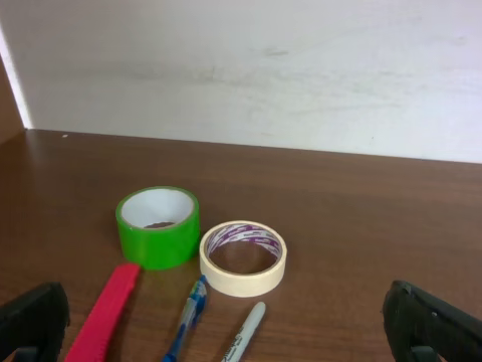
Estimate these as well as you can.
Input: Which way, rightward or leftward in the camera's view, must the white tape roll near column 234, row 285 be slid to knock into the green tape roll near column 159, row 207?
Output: leftward
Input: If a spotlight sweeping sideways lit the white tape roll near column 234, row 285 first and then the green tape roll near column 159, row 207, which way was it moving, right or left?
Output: left
